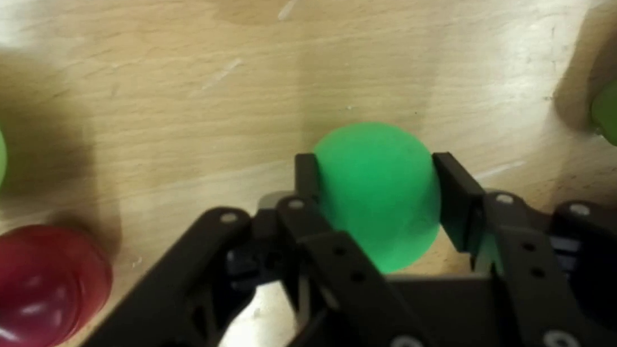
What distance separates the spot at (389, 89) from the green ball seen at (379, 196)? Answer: 6.2 centimeters
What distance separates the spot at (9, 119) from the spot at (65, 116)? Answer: 2.3 centimeters
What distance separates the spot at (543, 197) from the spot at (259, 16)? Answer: 16.5 centimeters
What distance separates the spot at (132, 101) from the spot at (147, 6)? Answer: 3.9 centimeters
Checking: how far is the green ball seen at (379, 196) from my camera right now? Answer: 14.1 centimeters
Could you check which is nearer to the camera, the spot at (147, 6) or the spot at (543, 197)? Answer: the spot at (147, 6)
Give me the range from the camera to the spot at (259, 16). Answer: 16.7 centimeters
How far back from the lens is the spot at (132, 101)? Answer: 17.7 centimeters
